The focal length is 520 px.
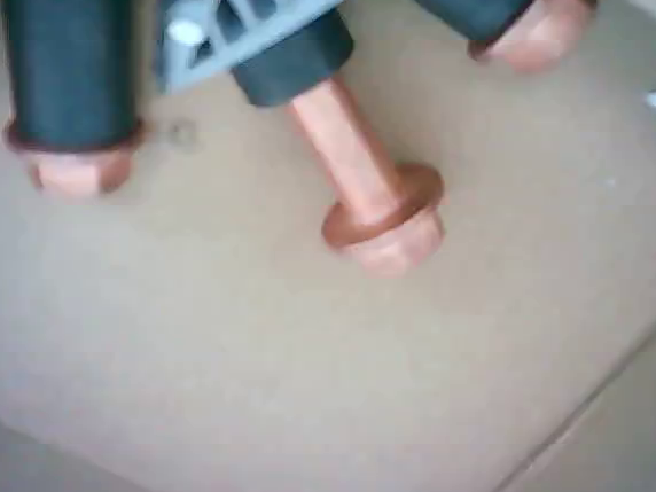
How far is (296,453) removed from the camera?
0.855 ft

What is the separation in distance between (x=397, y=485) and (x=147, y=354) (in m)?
0.14

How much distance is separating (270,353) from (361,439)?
0.06 metres

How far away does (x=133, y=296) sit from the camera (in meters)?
0.24

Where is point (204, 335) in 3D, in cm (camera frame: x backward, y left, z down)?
(-24.4, 5.8, 4.2)

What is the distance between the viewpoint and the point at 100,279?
0.24 metres

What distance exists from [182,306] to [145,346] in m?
0.03

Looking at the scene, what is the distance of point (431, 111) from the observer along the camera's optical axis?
0.706ft

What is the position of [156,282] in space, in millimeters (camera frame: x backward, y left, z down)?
(-234, 78, 17)

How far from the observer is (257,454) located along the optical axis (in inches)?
10.26

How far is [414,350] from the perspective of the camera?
0.814 feet

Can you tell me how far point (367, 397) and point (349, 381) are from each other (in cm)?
1.2

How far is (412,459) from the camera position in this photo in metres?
0.26

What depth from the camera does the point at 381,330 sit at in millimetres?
245
